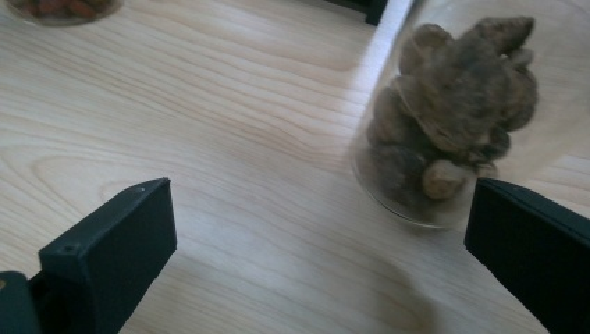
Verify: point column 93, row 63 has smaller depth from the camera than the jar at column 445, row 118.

No

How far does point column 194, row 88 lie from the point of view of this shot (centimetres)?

About 15.2 centimetres

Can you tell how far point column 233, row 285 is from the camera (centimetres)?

About 10.1 centimetres

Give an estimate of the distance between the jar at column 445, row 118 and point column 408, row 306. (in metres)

About 0.065 metres

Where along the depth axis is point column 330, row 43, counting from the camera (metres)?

About 0.190 metres

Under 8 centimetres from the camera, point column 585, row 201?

No

